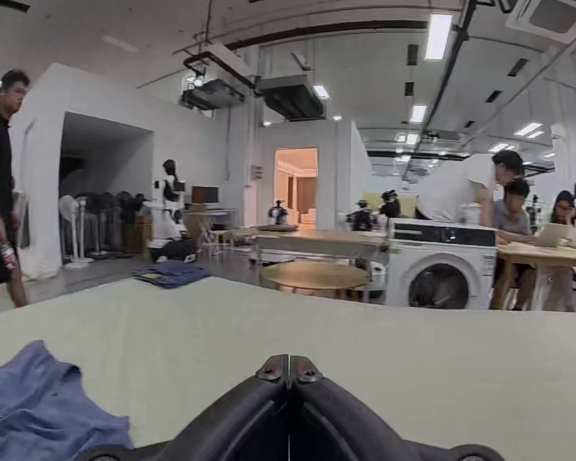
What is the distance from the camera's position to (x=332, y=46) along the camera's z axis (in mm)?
5790

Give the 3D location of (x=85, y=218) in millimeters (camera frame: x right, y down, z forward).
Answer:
(-3356, -239, 3593)

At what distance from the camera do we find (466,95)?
667.1 cm

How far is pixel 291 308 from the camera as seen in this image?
0.840 meters

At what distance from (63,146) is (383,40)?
7869 mm

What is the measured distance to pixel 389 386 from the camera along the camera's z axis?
0.421 m

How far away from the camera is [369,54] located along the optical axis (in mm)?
5950

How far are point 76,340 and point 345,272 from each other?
1735 millimetres

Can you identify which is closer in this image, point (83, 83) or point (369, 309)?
point (369, 309)

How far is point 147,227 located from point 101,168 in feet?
7.669

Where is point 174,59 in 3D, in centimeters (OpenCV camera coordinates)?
(-250.9, -382.3, 483.8)

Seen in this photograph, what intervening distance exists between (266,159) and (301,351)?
259.78 inches

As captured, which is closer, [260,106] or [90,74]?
[90,74]

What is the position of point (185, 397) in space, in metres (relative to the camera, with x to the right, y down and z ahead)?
(-0.174, 0.279, 0.368)

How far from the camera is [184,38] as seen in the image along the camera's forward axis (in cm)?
451.8

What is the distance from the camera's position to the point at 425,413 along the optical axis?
1.091 ft

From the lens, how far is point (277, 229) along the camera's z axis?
1.799 meters

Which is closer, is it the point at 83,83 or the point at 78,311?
the point at 78,311

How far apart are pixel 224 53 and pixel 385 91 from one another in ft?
19.108

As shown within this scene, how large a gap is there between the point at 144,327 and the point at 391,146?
29.194 ft

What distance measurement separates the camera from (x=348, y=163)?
615.2 cm

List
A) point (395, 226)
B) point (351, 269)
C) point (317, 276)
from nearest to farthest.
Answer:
1. point (395, 226)
2. point (317, 276)
3. point (351, 269)

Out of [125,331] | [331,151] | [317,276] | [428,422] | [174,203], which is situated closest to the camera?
[428,422]
